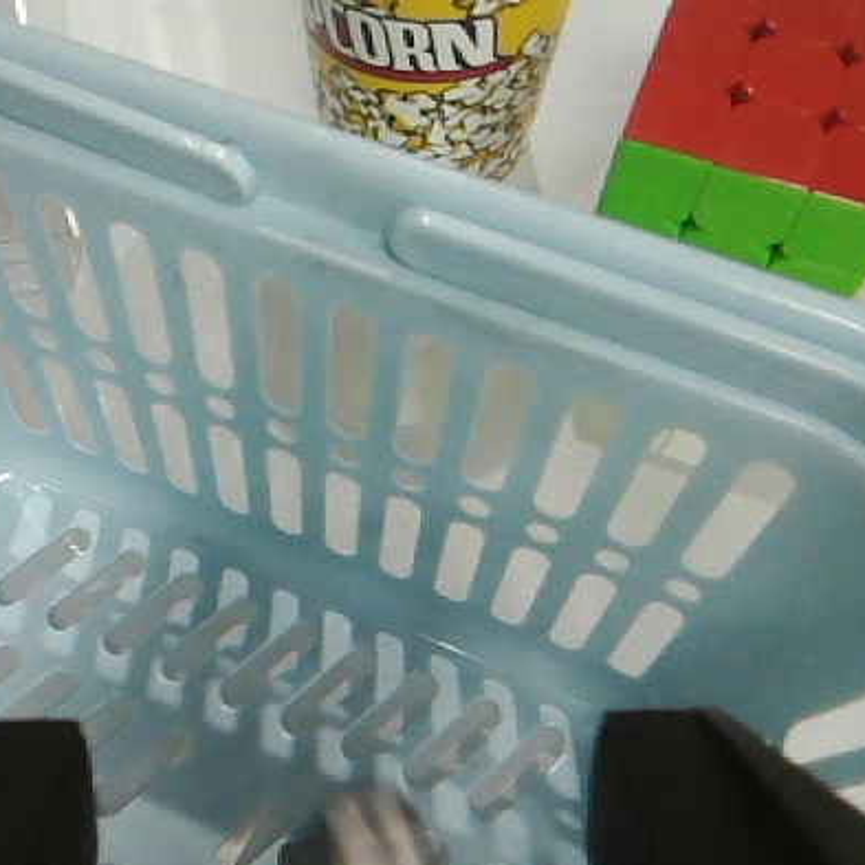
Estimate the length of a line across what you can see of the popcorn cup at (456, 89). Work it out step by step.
Real size ≈ 8.0 cm
Endpoints: (318, 89), (540, 89)
Apparent size = 540 - 318 = 222 px
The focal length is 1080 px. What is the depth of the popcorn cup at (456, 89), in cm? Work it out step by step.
Distance from the camera = focal length * real size / apparent size = 1080 * 8.0 / 222 = 38.9 cm
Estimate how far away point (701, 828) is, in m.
0.096
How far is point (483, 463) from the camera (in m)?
0.272
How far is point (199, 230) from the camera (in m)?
0.231
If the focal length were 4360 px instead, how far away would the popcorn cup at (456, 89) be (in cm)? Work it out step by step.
Distance from the camera = focal length * real size / apparent size = 4360 * 8.0 / 222 = 157.1 cm
